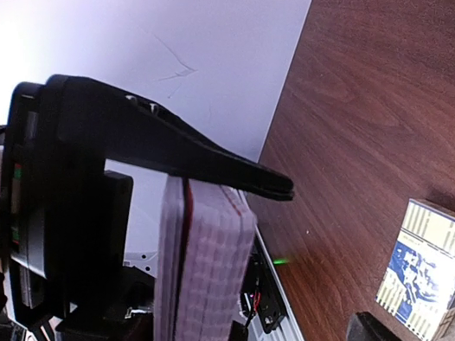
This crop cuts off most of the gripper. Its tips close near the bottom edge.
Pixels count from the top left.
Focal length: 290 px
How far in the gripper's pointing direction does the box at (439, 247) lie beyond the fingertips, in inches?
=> ~2.8 inches
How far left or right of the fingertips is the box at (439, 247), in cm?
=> 12.7 centimeters to the right
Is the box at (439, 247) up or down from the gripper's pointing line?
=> down
